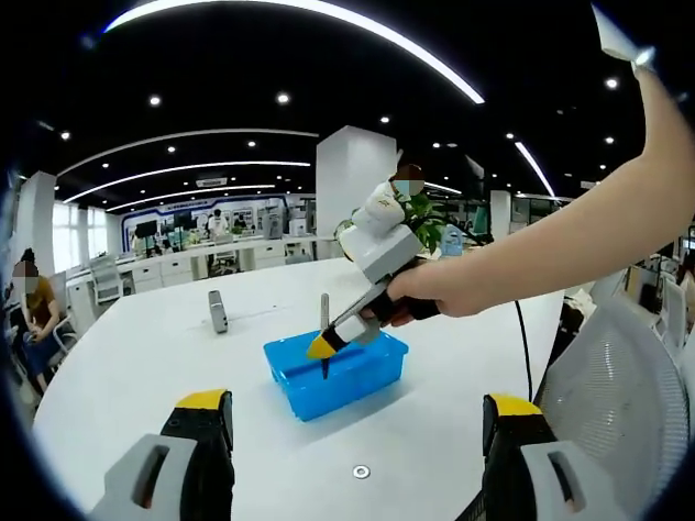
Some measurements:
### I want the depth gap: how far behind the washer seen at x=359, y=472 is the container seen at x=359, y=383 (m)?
0.100 m

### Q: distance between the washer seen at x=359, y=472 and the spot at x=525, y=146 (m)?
4.315 m

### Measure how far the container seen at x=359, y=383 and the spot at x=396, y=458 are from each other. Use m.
0.104 m

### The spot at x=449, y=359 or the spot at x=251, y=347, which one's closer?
the spot at x=449, y=359

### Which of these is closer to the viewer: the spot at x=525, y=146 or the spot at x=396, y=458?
the spot at x=396, y=458

